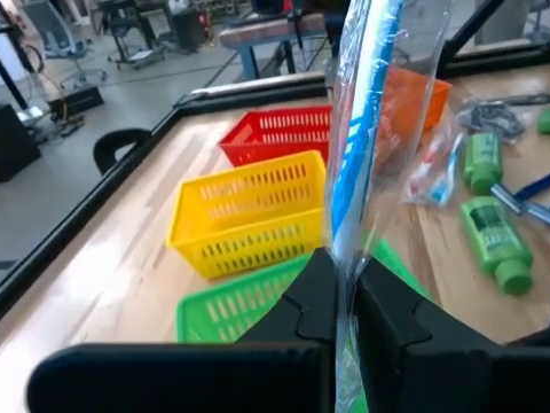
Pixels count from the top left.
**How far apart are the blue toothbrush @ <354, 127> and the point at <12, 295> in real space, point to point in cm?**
Roughly 45 cm.

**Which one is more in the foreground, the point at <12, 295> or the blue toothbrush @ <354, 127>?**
The blue toothbrush @ <354, 127>.

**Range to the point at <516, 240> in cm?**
Roughly 28 cm.

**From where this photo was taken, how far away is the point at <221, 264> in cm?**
Roughly 36 cm.

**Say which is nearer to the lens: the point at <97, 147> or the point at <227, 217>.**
The point at <227, 217>.

